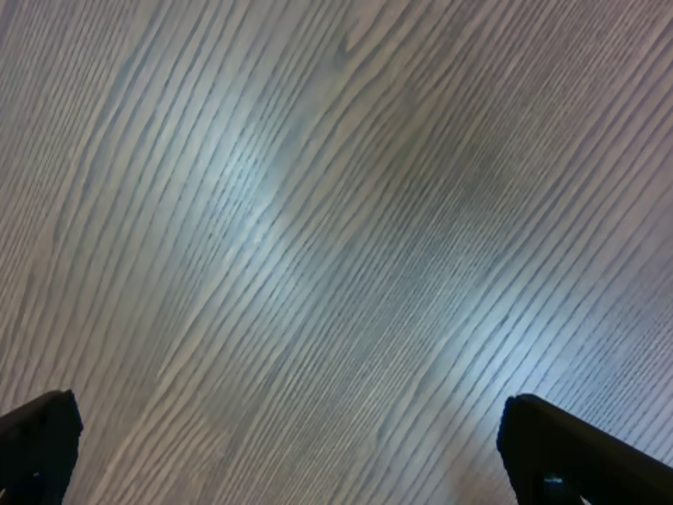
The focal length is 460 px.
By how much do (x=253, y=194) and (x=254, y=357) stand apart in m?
0.121

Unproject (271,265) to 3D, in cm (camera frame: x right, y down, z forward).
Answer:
(-4.7, 0.9, 32.1)

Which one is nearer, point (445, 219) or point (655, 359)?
point (445, 219)

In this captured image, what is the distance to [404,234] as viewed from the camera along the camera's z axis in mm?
320

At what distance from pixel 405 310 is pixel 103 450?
266mm

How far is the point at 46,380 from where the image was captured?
33.4 cm

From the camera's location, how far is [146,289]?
12.65 inches

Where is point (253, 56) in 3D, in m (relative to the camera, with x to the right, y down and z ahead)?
(-0.055, -0.128, 0.291)

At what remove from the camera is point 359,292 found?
0.328 m

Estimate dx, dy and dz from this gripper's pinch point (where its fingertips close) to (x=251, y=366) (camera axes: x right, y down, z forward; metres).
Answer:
(-0.054, 0.051, 0.243)

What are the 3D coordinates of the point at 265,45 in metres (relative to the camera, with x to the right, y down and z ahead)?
(-0.046, -0.134, 0.290)

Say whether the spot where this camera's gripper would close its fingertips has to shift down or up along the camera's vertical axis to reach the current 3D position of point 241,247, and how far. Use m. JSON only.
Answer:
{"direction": "up", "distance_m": 0.038}

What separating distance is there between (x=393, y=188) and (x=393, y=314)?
0.295 ft

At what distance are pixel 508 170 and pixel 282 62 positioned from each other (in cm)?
16.5

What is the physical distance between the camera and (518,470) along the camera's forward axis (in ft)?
0.304

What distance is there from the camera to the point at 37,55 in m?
0.284

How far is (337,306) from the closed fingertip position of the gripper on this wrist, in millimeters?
235

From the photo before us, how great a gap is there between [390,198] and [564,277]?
0.133m

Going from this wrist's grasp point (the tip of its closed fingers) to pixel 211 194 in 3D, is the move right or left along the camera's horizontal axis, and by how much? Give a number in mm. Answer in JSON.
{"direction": "left", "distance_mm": 77}

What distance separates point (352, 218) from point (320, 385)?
0.419 feet

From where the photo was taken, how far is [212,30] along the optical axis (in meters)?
0.287

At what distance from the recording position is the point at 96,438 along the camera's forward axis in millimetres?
346

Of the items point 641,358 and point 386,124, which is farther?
point 641,358

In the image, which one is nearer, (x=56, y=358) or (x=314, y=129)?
(x=314, y=129)

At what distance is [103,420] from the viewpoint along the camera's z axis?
1.125ft
